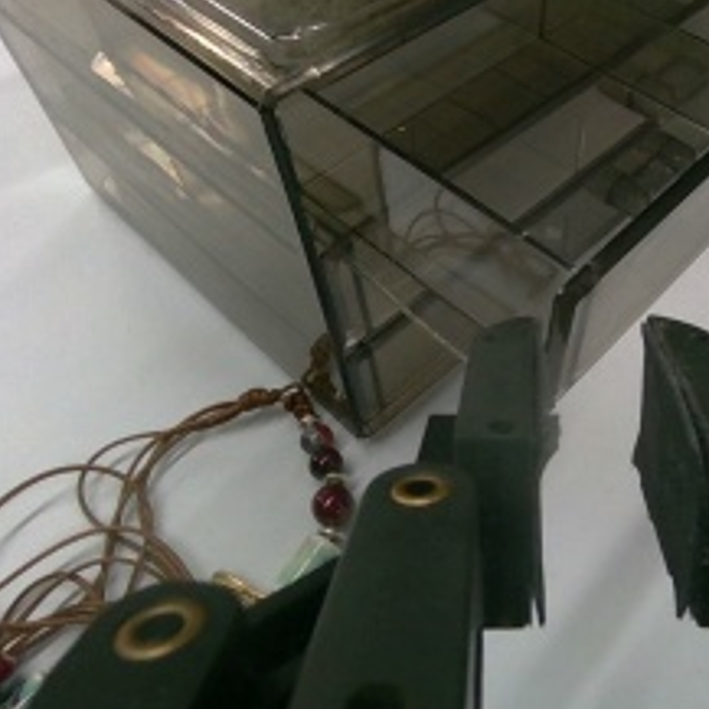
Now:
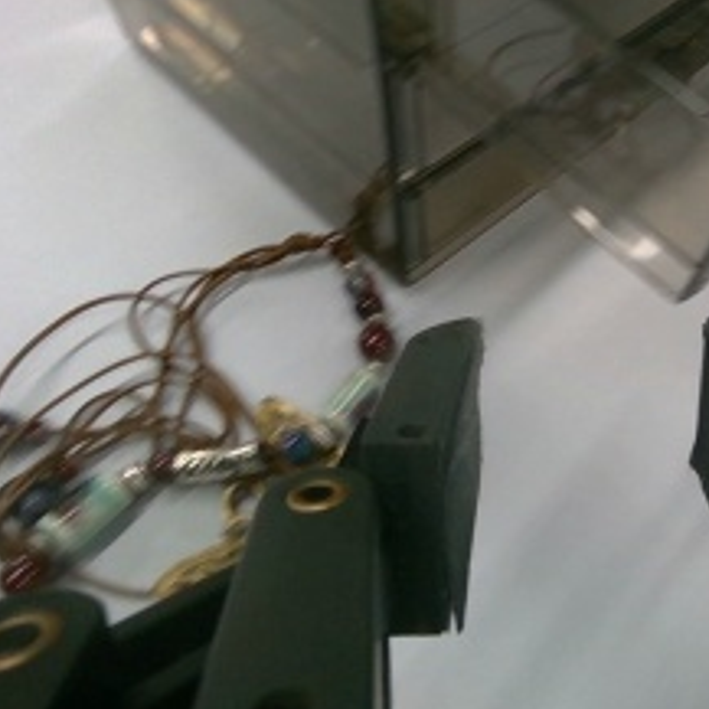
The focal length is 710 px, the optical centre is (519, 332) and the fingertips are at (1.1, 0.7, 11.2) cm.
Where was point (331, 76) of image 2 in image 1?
[269, 253]
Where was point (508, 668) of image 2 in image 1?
out of view
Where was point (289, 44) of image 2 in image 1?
[228, 221]
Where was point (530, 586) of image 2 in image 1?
out of view
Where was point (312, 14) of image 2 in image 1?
[245, 203]
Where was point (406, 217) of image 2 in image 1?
[356, 376]
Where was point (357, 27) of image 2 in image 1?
[284, 219]
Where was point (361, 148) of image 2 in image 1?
[304, 317]
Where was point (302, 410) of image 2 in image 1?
[255, 583]
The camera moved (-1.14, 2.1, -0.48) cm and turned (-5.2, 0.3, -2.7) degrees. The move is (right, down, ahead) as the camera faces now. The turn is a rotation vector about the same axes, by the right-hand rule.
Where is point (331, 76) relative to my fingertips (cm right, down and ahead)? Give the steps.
Same point in image 1: (269, 253)
Lens distortion: small
Corrected for the turn = (269, 253) rotated by (5.2, -0.3, 2.7) degrees = (267, 175)
Shift in y = 175 − 76 = 99 px
Pixels from centre = 175 − 332 = -157 px
Depth = (focal length × move down − pixels from centre × move ahead) / shift = (710 × 2.1 − (-157) × (-0.48)) / 99 = (1491 − 75.36) / 99 = 1415.64 / 99 = 14.3 cm
Right of the camera = (x − centre x) × depth / focal length = (331 − 519) × 14.3 / 710 = -3.8 cm
Down from the camera = (y − centre y) × depth / focal length = (76 − 332) × 14.3 / 710 = -5.2 cm
From the fingertips = (right, down, depth) − fingertips = (-3.8, -5.2, 14.3) − (1.1, 0.7, 11.2) = (-4.9, -5.9, 3.1) cm
Between the fingers? no
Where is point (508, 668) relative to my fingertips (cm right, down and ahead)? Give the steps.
Same point in image 1: out of view, so can't triangulate
Estimated depth ≈ 14.5 cm
Right of the camera = (x − centre x) × depth / focal length = (508 − 519) × 14.5 / 710 = -0.2 cm
Down from the camera = (y − centre y) × depth / focal length = (668 − 332) × 14.5 / 710 = 6.9 cm
From the fingertips = (right, down, depth) − fingertips = (-0.2, 6.9, 14.5) − (1.1, 0.7, 11.2) = (-1.3, 6.2, 3.3) cm
Between the fingers? no
